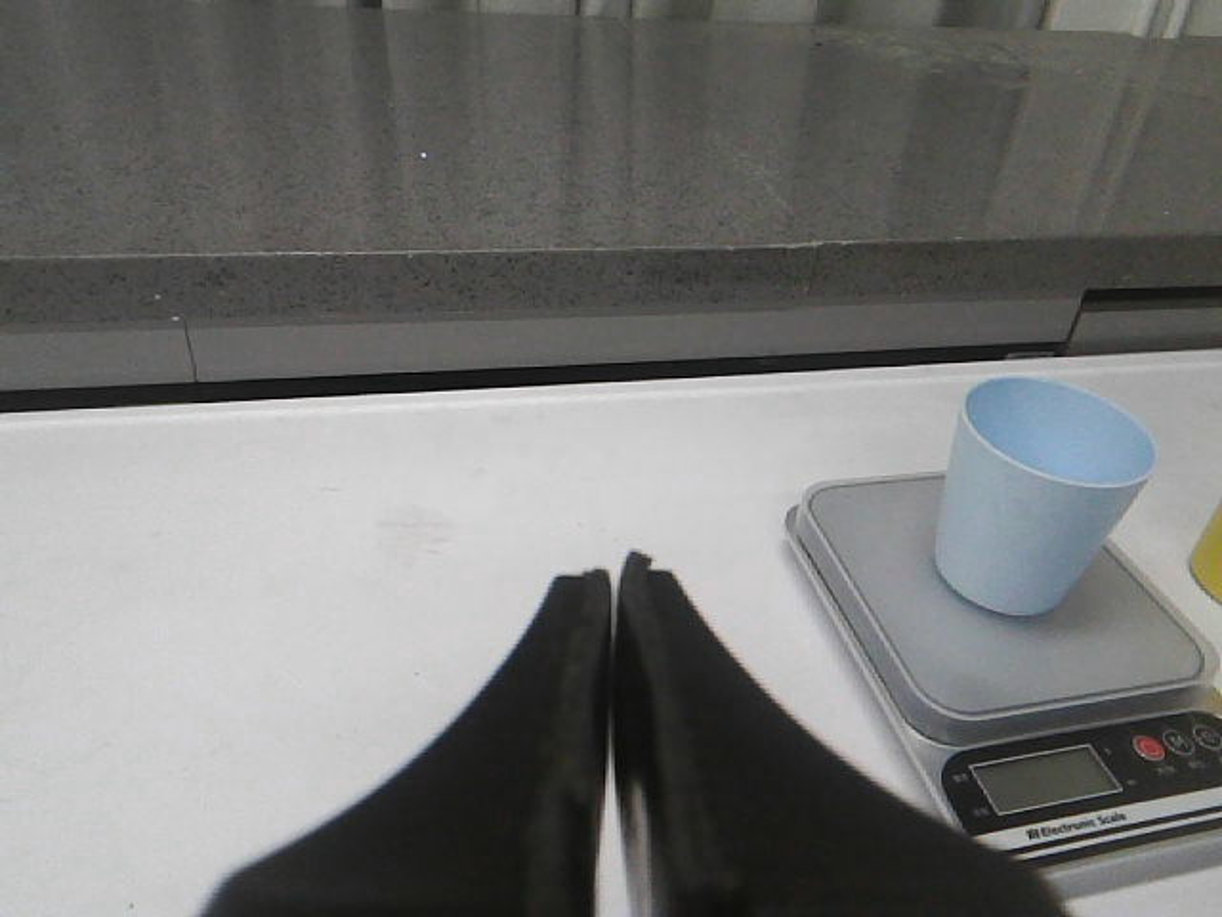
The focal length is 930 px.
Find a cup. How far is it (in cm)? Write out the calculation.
Pixel: (1012, 562)
Endpoints: (998, 612), (1073, 387)
Apparent span = √((1073 - 998)² + (612 - 387)²) = 237 px
True span ≈ 10.1 cm
Distance = focal length × true span / apparent span = 930 × 10.1 / 237 = 39.6 cm
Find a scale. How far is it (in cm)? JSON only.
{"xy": [1058, 730], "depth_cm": 38.1}
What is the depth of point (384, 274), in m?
0.529
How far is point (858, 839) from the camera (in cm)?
6.3
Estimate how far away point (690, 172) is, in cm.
66.5
